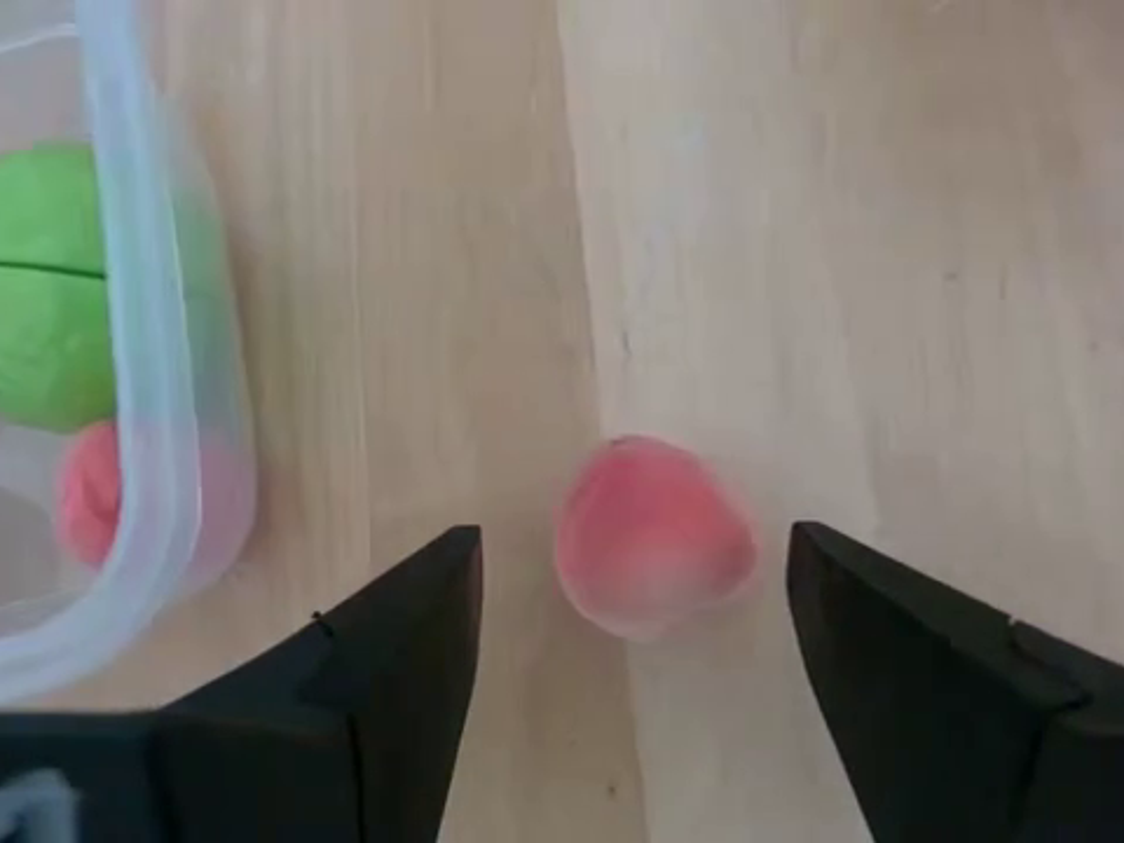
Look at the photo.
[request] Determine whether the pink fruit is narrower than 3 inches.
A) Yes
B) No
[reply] A
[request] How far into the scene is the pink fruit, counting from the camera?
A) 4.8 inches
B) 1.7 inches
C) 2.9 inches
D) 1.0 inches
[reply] A
